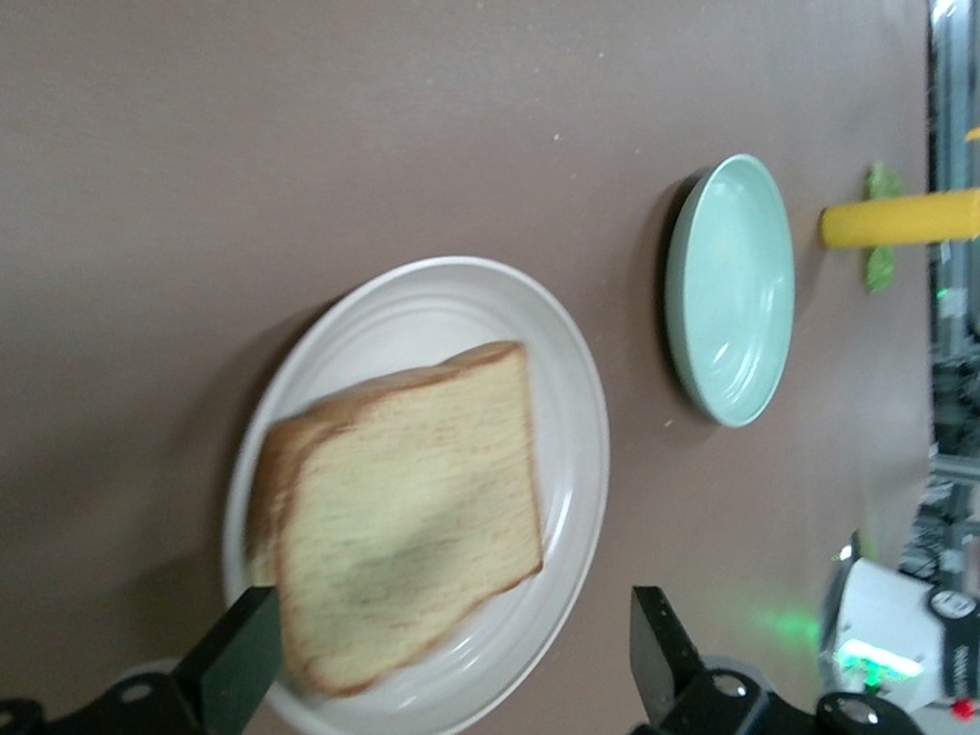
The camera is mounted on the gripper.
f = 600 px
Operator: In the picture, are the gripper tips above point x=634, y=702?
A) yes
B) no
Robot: A) yes
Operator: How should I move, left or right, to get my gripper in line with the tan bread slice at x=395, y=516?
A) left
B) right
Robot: A) left
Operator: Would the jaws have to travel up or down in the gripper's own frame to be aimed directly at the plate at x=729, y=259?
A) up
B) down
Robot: A) up
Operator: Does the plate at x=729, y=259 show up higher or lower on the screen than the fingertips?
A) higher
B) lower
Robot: A) higher
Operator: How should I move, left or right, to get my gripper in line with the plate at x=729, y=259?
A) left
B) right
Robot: B) right
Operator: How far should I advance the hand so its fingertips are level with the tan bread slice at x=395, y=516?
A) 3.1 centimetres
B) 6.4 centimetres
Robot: B) 6.4 centimetres
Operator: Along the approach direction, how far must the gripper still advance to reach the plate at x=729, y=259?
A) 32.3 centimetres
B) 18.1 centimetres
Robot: A) 32.3 centimetres
